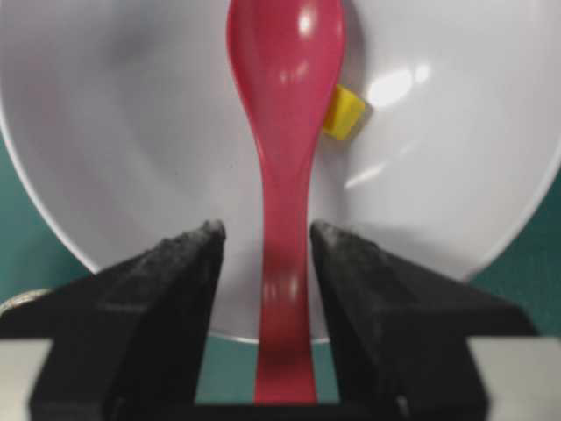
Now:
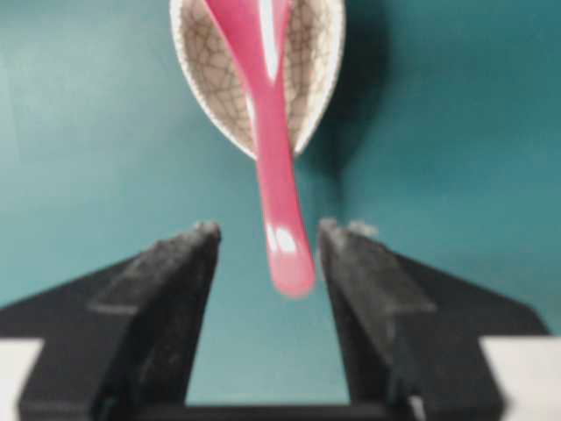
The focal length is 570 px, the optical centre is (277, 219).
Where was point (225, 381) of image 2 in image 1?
out of view
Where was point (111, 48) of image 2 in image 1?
out of view
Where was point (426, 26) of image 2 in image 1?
[238, 357]
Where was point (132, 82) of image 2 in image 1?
out of view
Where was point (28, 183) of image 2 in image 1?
out of view
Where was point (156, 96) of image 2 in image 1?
out of view
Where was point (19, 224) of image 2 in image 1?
out of view
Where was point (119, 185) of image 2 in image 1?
out of view
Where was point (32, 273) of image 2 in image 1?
out of view
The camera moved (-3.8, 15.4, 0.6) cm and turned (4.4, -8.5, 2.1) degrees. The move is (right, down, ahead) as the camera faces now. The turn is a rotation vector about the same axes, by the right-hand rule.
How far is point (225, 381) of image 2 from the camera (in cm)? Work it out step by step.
Same point in image 1: out of view, so can't triangulate
Depth ≈ 26.6 cm
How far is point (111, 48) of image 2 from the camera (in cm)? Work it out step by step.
Same point in image 1: out of view, so can't triangulate
Depth ≈ 25.5 cm
